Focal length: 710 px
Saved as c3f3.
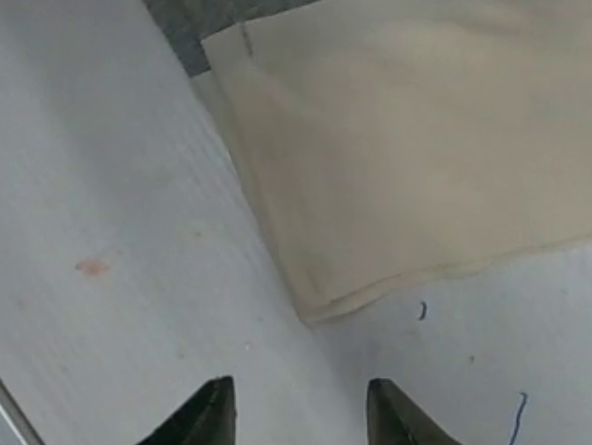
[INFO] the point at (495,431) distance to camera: 0.199m.
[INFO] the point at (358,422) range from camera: 0.205m.
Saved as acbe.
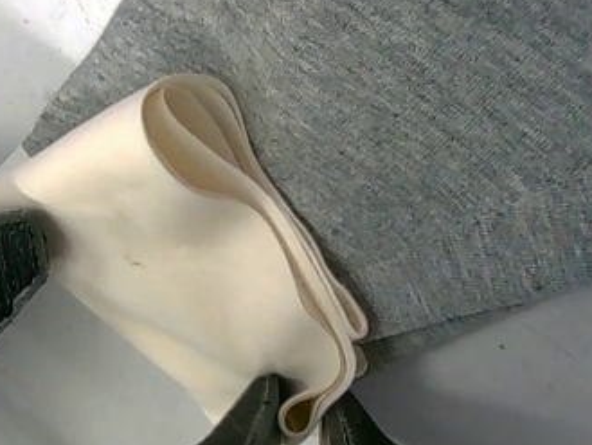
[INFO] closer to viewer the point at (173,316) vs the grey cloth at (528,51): The grey cloth at (528,51).
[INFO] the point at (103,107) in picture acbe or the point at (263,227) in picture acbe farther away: The point at (103,107) in picture acbe.
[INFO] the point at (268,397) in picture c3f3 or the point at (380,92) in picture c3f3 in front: The point at (380,92) in picture c3f3.
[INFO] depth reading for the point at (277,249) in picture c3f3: 0.194m.
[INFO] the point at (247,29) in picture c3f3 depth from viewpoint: 0.179m.
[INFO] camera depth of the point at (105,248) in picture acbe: 0.134m.
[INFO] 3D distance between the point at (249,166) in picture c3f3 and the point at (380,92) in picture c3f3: 0.039m.
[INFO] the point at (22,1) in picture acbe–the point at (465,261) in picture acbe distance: 0.106m.
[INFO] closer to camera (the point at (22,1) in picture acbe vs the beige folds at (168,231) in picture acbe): The beige folds at (168,231) in picture acbe.
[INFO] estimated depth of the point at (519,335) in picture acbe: 0.118m.
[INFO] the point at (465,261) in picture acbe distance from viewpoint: 0.118m.
